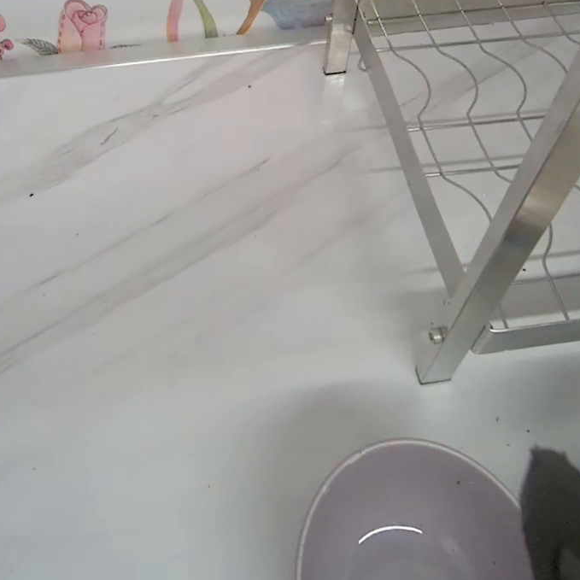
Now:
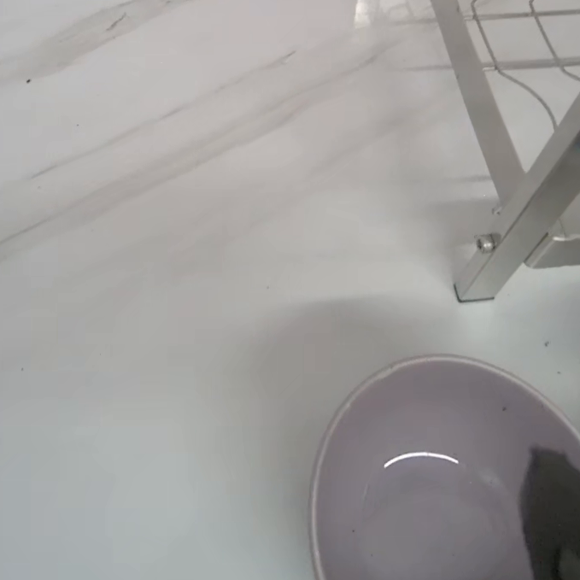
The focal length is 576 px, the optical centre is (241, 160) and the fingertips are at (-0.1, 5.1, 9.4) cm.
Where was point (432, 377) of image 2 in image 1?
[396, 459]
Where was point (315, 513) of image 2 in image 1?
out of view
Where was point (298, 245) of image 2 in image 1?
[279, 339]
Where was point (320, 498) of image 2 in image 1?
[305, 573]
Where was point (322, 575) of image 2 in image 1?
out of view
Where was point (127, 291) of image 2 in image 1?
[126, 390]
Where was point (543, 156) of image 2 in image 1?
[481, 248]
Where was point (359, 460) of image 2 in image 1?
[337, 537]
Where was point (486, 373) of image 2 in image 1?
[441, 453]
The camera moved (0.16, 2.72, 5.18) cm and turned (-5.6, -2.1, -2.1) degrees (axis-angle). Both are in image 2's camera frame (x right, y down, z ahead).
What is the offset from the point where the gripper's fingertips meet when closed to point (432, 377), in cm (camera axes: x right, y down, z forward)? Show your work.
Match in image 1: (396, 459)
Lens distortion: small
Corrected for the turn = (396, 459) rotated by (5.6, 2.1, 2.1) degrees = (402, 399)
Disparity in x = 402 - 432 = -30 px
Pixels from centre = 402 - 241 = 161 px
Depth = (focal length · move right - pixels from centre · move ahead) / disparity = (576 · 0.16 - 161 · 5.18) / (-30) = (92.16 - 833.98) / (-30) = -741.82 / (-30) = 24.7 cm
Right of the camera ≈ 8.2 cm
Down from the camera ≈ 8.7 cm
Offset = (right, down, depth) - fingertips = (8.2, 8.7, 24.7) - (-0.1, 5.1, 9.4) = (8.3, 3.6, 15.3) cm
Between the fingers? no
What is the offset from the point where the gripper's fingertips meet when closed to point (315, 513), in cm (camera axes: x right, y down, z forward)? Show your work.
Match in image 1: out of view, so can't triangulate
Estimated depth ≈ 21.0 cm
Right of the camera ≈ 2.7 cm
Down from the camera ≈ 12.1 cm
Offset = (right, down, depth) - fingertips = (2.7, 12.1, 21.0) - (-0.1, 5.1, 9.4) = (2.8, 7.0, 11.6) cm
Between the fingers? no
